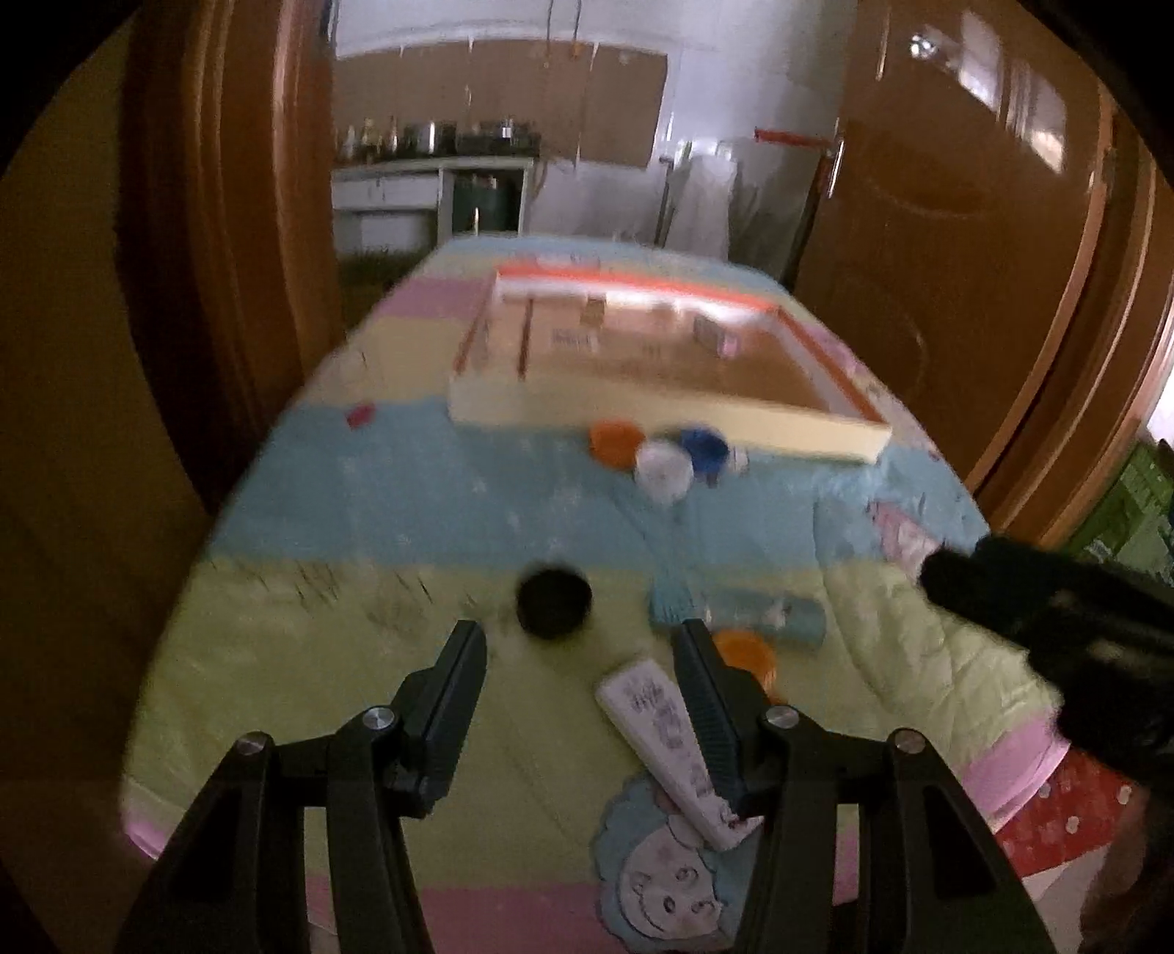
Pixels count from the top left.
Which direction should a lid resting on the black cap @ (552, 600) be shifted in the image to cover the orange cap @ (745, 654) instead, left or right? right
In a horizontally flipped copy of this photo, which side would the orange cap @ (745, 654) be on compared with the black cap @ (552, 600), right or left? left
